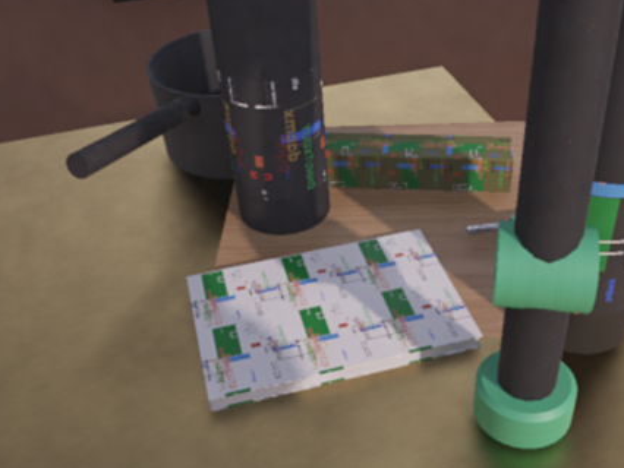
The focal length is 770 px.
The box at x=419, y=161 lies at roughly 29.3 inches from the camera.
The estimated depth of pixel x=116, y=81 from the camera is 95.4 inches.
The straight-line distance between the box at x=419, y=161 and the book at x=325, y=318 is 8.4 inches.
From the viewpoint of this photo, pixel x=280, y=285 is 25.4 inches away.
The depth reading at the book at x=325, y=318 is 24.0 inches.
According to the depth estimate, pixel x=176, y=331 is 24.8 inches from the camera.
